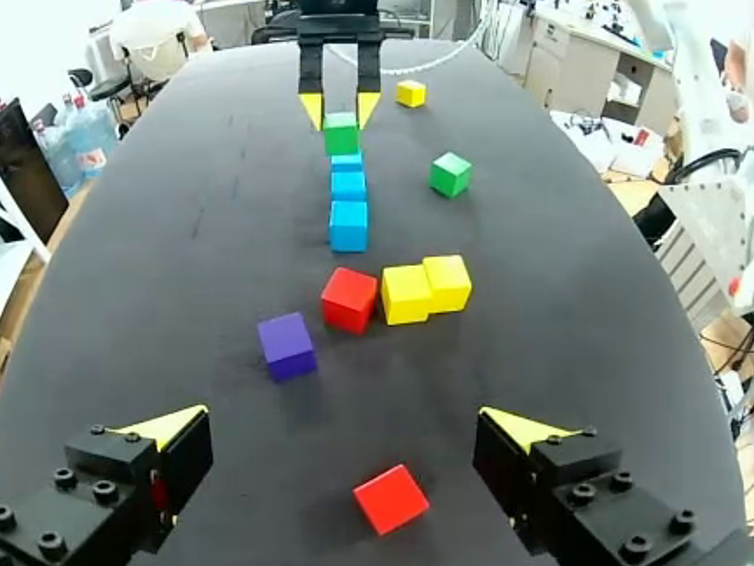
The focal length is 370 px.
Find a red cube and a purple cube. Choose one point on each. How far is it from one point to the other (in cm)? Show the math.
Red cube: at (349, 292), depth ≈ 25.1 cm
Purple cube: at (287, 348), depth ≈ 22.4 cm
Gap across the image ≈ 5.2 cm
Depth gap = 25.1 - 22.4 = 2.7 cm
Distance = √(gap across the image² + depth gap²) = √(5.2² + 2.7²) = 5.9 cm
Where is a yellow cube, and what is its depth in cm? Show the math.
Pixel: (407, 297)
Opposite edges: (403, 266), (408, 321)
Size in pixels = √((408 - 403)² + (321 - 266)²) = 55 px
True size ≈ 4.0 cm
Depth = focal length × true size / size in pixels = 370 × 4.0 / 55 = 26.9 cm
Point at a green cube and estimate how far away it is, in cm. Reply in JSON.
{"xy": [451, 175], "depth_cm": 33.7}
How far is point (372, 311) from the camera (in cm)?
27.2
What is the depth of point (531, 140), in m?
0.44
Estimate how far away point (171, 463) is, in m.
0.08
